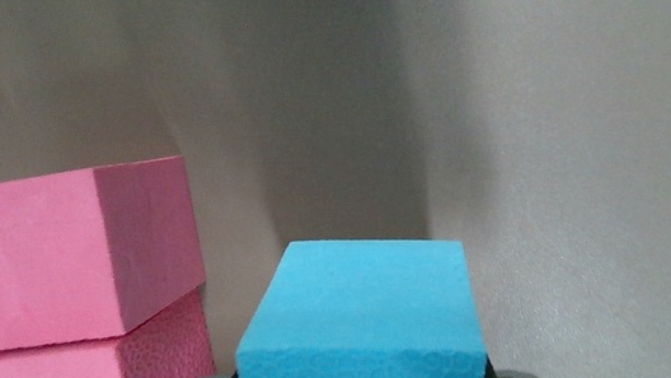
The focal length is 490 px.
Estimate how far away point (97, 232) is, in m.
0.166
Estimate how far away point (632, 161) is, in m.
0.208
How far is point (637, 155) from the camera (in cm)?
20.8
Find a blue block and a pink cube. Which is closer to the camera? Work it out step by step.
Blue block: at (364, 351), depth ≈ 11.1 cm
Pink cube: at (98, 250), depth ≈ 16.7 cm
Depths: 11.1 < 16.7
Closer to the camera: blue block
